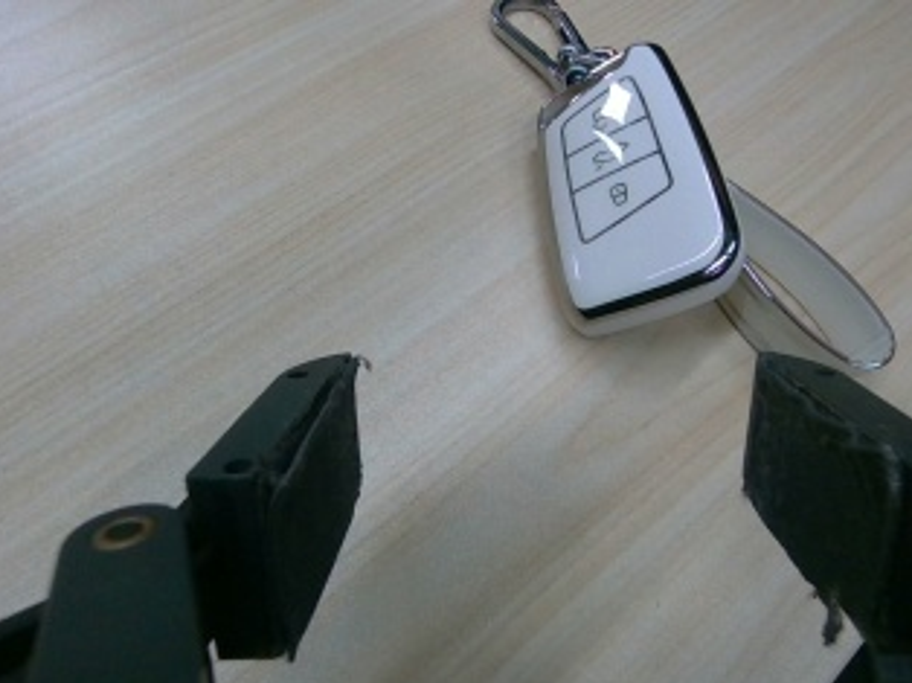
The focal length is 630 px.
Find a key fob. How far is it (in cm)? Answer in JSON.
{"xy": [643, 219], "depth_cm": 13.5}
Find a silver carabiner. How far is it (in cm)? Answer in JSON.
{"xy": [567, 68], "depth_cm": 17.0}
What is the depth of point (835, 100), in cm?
18.9
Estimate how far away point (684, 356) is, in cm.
14.8
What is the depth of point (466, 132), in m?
0.17
